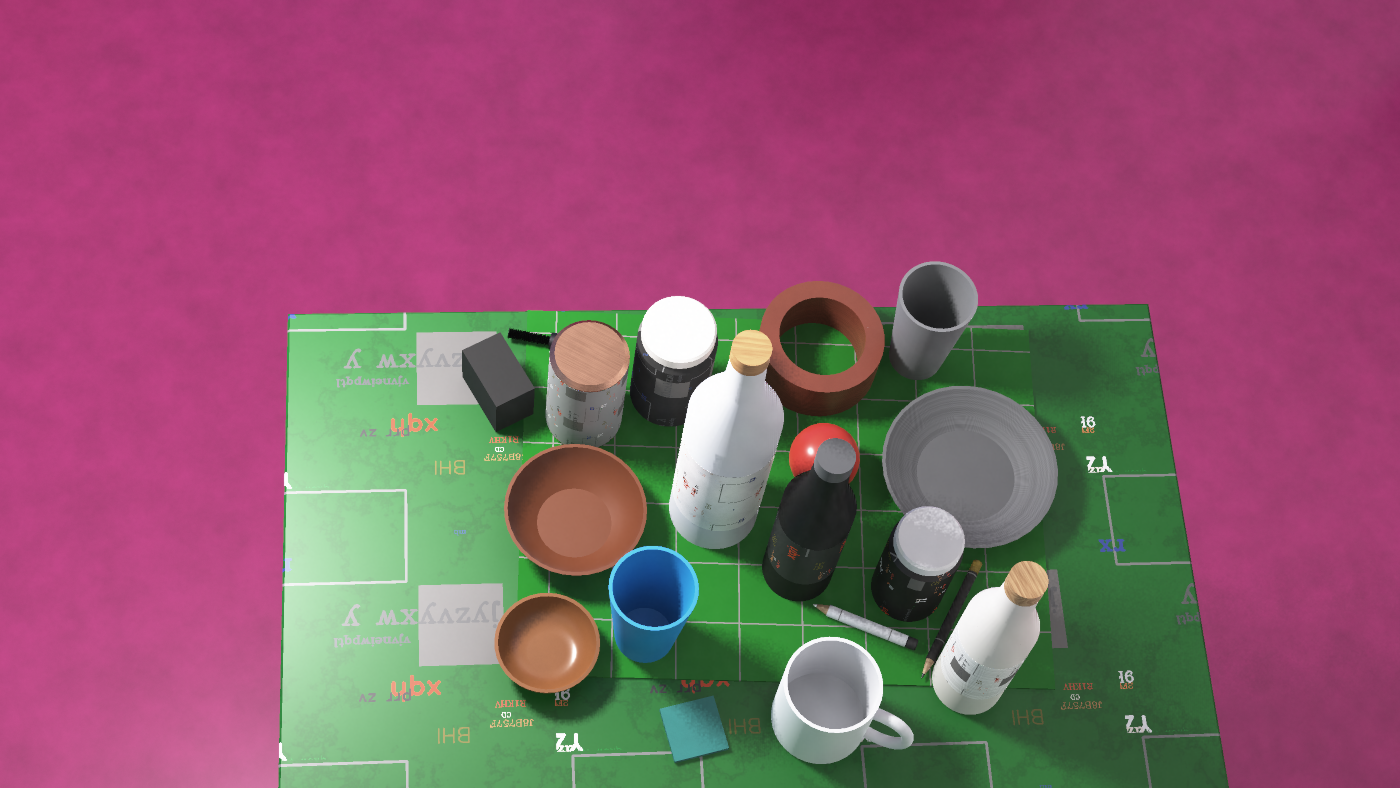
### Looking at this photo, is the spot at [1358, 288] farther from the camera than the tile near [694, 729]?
yes

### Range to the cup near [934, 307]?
198 centimeters

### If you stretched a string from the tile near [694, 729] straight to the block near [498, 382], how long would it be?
34 centimeters

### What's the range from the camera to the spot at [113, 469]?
286 centimeters

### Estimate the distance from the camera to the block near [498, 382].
191 centimeters

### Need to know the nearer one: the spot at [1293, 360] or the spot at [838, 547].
the spot at [838, 547]

